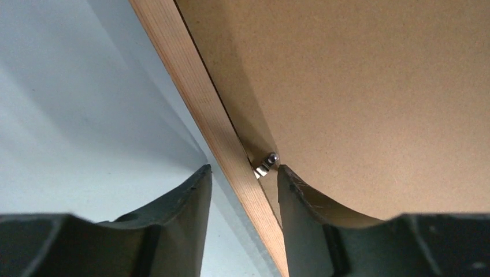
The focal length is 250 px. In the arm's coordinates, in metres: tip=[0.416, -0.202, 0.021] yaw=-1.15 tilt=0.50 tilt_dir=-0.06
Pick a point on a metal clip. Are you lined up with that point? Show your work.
Metal clip: pixel (266, 164)
Spot straight below the gripper: (242, 166)
Offset right in the image ≈ 0.017 m
Offset up in the image ≈ -0.002 m
Image right, in the arm's axes = (cos(yaw), sin(yaw)) = (cos(-1.15), sin(-1.15)) = (0.408, -0.913)
Image up, in the arm's axes = (-sin(yaw), cos(yaw)) = (0.913, 0.408)
Move = offset right * image right + offset up * image up = 0.017 * (0.408, -0.913) + (-0.002) * (0.913, 0.408) = (0.005, -0.016) m
Target = tip + move = (0.416, -0.202) + (0.005, -0.016) = (0.421, -0.218) m
Length of the move = sqrt(0.005^2 + (-0.016)^2) = 0.017 m
Lined up (within 0.02 m)? 0.017 < 0.02, so yes
